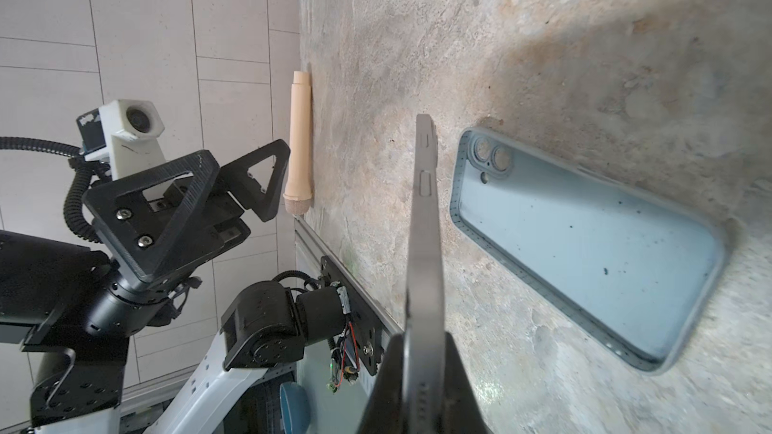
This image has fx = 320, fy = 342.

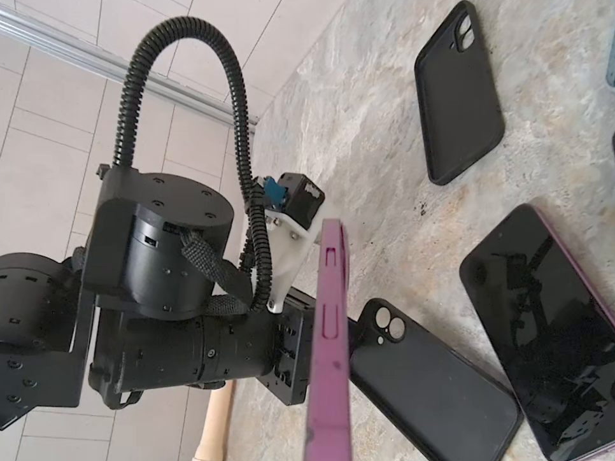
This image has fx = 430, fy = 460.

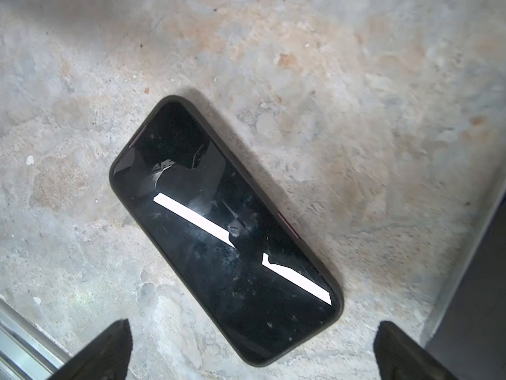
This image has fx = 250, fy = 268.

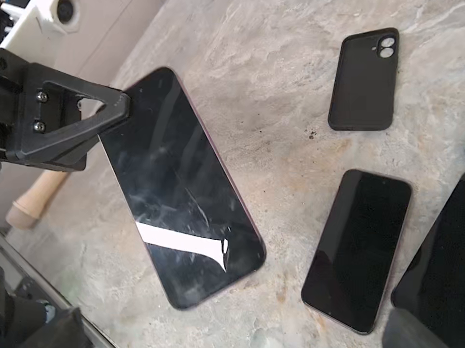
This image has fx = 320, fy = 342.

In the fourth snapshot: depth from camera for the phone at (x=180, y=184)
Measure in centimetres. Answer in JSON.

{"estimate_cm": 21}

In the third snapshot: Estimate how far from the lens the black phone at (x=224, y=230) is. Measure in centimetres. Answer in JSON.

{"estimate_cm": 15}

